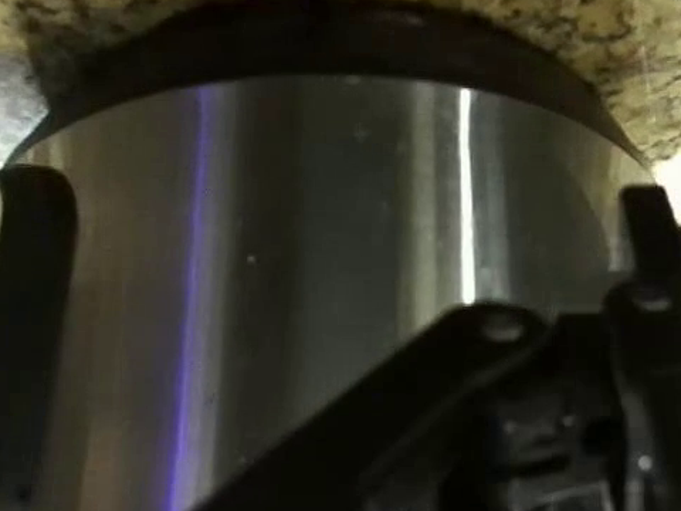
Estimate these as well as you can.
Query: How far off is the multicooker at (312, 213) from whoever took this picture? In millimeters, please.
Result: approx. 276 mm
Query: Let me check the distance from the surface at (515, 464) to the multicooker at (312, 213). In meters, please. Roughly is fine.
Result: approx. 0.16 m
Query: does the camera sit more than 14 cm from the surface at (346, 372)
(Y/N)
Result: Y
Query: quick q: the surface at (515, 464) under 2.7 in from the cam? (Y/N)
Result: N
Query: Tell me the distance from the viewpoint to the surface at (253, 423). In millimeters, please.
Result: approx. 256 mm
